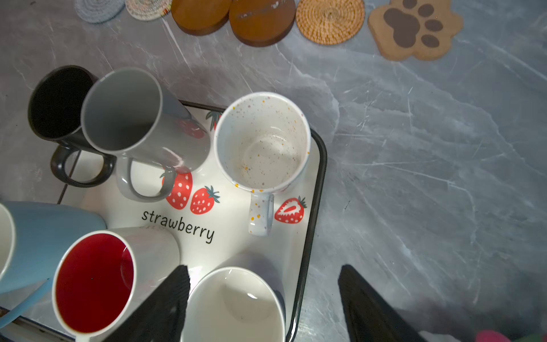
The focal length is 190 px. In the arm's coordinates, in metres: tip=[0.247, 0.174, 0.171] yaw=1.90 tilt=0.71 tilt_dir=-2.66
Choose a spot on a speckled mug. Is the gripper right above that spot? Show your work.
Speckled mug: at (261, 138)
Spot straight below the gripper: (280, 237)
Gap right in the image ~ -0.023 m
Gap up in the image ~ 0.123 m
Image right, in the arm's axes = (cos(yaw), sin(yaw)) = (cos(1.90), sin(1.90)) = (-0.323, 0.946)
Image up, in the arm's axes = (-sin(yaw), cos(yaw)) = (-0.946, -0.323)
Move = gap right * image right + gap up * image up = -0.023 * (-0.323, 0.946) + 0.123 * (-0.946, -0.323) = (-0.109, -0.061) m
Goal = tip + move = (0.247, 0.174) + (-0.109, -0.061) = (0.138, 0.113) m
Length of the move = sqrt((-0.109)**2 + (-0.061)**2) = 0.125 m
Lined up (within 0.02 m)? 0.125 >= 0.02, so no
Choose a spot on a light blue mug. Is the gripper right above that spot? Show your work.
Light blue mug: at (44, 236)
Spot straight below the gripper: (280, 237)
Gap right in the image ~ -0.240 m
Gap up in the image ~ 0.007 m
Image right, in the arm's axes = (cos(yaw), sin(yaw)) = (cos(1.90), sin(1.90)) = (-0.323, 0.946)
Image up, in the arm's axes = (-sin(yaw), cos(yaw)) = (-0.946, -0.323)
Move = gap right * image right + gap up * image up = -0.240 * (-0.323, 0.946) + 0.007 * (-0.946, -0.323) = (0.071, -0.229) m
Goal = tip + move = (0.247, 0.174) + (0.071, -0.229) = (0.318, -0.055) m
Length of the move = sqrt(0.071**2 + (-0.229)**2) = 0.240 m
Lined up (within 0.02 m)? 0.240 >= 0.02, so no
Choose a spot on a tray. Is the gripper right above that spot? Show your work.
Tray: at (314, 192)
Spot straight below the gripper: (280, 237)
Gap right in the image ~ 0.044 m
Gap up in the image ~ 0.052 m
Image right, in the arm's axes = (cos(yaw), sin(yaw)) = (cos(1.90), sin(1.90)) = (-0.323, 0.946)
Image up, in the arm's axes = (-sin(yaw), cos(yaw)) = (-0.946, -0.323)
Move = gap right * image right + gap up * image up = 0.044 * (-0.323, 0.946) + 0.052 * (-0.946, -0.323) = (-0.063, 0.025) m
Goal = tip + move = (0.247, 0.174) + (-0.063, 0.025) = (0.184, 0.199) m
Length of the move = sqrt((-0.063)**2 + 0.025**2) = 0.068 m
Lined up (within 0.02 m)? 0.068 >= 0.02, so no
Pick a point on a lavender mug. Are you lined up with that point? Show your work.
Lavender mug: at (233, 304)
Spot straight below the gripper: (280, 237)
Gap right in the image ~ -0.057 m
Gap up in the image ~ -0.072 m
Image right, in the arm's axes = (cos(yaw), sin(yaw)) = (cos(1.90), sin(1.90)) = (-0.323, 0.946)
Image up, in the arm's axes = (-sin(yaw), cos(yaw)) = (-0.946, -0.323)
Move = gap right * image right + gap up * image up = -0.057 * (-0.323, 0.946) + (-0.072) * (-0.946, -0.323) = (0.087, -0.031) m
Goal = tip + move = (0.247, 0.174) + (0.087, -0.031) = (0.334, 0.143) m
Length of the move = sqrt(0.087**2 + (-0.031)**2) = 0.092 m
Lined up (within 0.02 m)? 0.092 >= 0.02, so no
